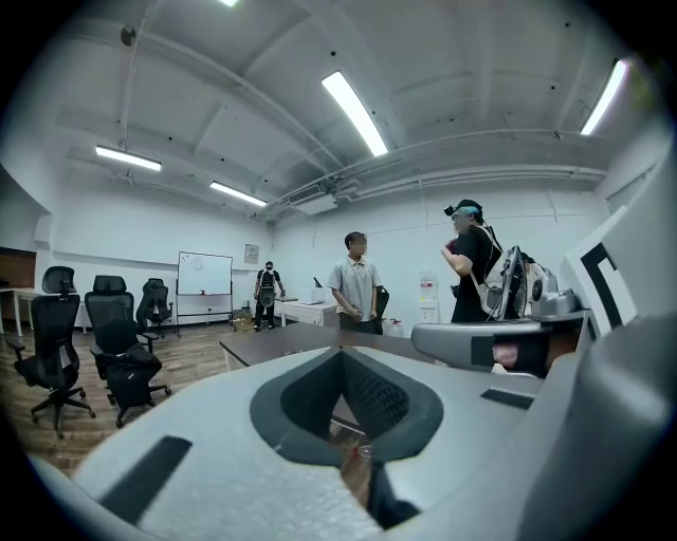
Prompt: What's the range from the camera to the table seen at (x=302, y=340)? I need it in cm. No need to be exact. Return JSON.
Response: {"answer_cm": 103}

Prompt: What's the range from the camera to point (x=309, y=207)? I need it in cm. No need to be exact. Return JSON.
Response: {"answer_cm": 348}

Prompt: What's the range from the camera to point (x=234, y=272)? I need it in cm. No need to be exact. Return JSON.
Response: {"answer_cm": 389}

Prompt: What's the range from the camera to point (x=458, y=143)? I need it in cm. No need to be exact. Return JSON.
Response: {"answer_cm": 191}

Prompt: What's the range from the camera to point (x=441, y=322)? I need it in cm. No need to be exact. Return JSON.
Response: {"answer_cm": 229}

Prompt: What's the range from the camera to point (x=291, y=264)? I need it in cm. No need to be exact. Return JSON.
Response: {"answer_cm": 434}

